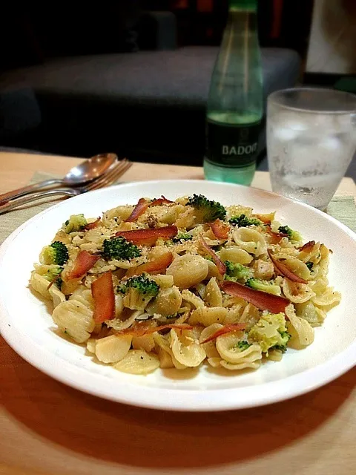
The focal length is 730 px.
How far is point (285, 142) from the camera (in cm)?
66.9
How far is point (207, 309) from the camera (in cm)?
46.3
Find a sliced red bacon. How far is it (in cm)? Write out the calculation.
Position in the image: (150, 329)
Opposite edges: (115, 332), (191, 326)
Span in pixels = √((191 - 115)² + (332 - 326)²) = 76 px
Real span ≈ 4.7 cm
Distance from the camera = focal length · real span / span in pixels = 730 · 4.7 / 76 = 45.1 cm
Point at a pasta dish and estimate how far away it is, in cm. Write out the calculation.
Position in the image: (184, 286)
Opposite edges: (30, 279), (340, 295)
Span in pixels = √((340 - 30)² + (295 - 279)²) = 310 px
Real span ≈ 20.7 cm
Distance from the camera = focal length · real span / span in pixels = 730 · 20.7 / 310 = 48.7 cm
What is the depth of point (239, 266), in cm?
50.1
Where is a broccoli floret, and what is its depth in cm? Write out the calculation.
Position in the image: (271, 332)
Opposite edges: (259, 344), (285, 318)
Span in pixels = √((285 - 259)² + (344 - 318)²) = 37 px
Real span ≈ 2.2 cm
Distance from the camera = focal length · real span / span in pixels = 730 · 2.2 / 37 = 43.4 cm
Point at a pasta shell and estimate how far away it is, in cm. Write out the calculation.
Position in the image: (235, 352)
Opposite edges: (216, 342), (261, 358)
Span in pixels = √((261 - 216)² + (358 - 342)²) = 48 px
Real span ≈ 2.8 cm
Distance from the camera = focal length · real span / span in pixels = 730 · 2.8 / 48 = 42.6 cm
